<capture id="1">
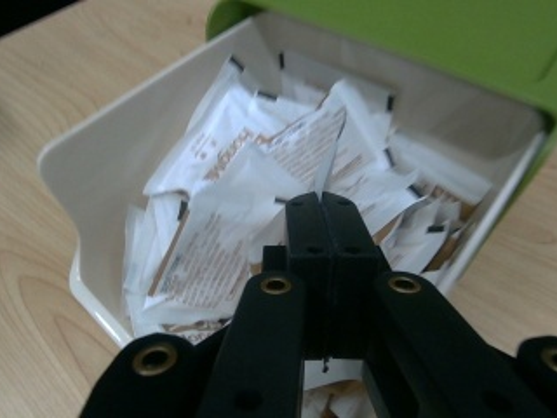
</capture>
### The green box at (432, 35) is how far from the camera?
0.145 m

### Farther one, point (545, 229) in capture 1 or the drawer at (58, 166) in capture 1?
point (545, 229) in capture 1

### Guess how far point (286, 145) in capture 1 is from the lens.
0.170 m

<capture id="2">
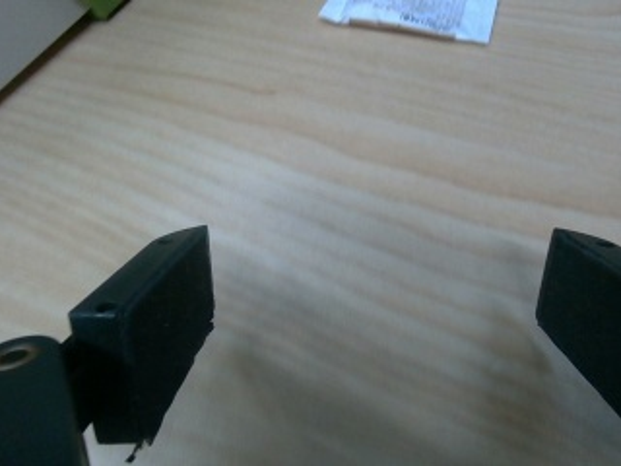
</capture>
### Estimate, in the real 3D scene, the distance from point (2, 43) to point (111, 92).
0.039 m

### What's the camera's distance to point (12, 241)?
0.138 m

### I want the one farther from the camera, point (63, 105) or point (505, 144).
point (63, 105)

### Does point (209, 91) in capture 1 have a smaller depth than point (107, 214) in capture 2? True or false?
false

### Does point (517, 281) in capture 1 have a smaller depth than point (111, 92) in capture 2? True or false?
false

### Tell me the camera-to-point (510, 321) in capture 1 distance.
0.206 m

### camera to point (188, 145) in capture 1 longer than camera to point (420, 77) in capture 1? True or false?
true

